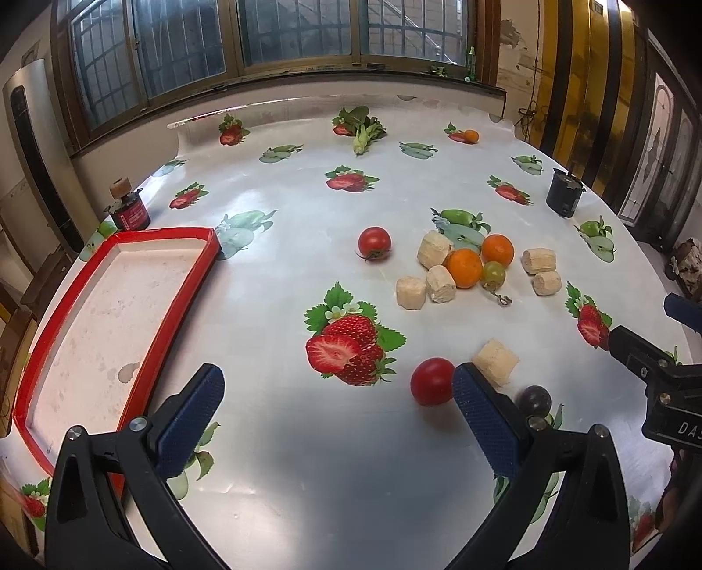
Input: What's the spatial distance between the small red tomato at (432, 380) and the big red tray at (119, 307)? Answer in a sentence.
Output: A string stretched from the small red tomato at (432, 380) to the big red tray at (119, 307) would measure 12.4 inches.
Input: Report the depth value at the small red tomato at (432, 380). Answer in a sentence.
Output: The small red tomato at (432, 380) lies at roughly 6.0 inches from the camera.
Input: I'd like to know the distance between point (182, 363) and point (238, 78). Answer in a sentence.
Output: The direct distance between point (182, 363) and point (238, 78) works out to 58.1 inches.
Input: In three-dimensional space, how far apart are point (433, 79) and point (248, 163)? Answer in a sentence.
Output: Taking depth into account, point (433, 79) and point (248, 163) are 44.4 inches apart.
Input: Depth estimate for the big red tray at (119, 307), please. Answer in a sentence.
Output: The big red tray at (119, 307) has a depth from the camera of 9.0 inches.
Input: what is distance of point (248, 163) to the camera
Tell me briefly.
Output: From the lens, point (248, 163) is about 17.6 inches away.
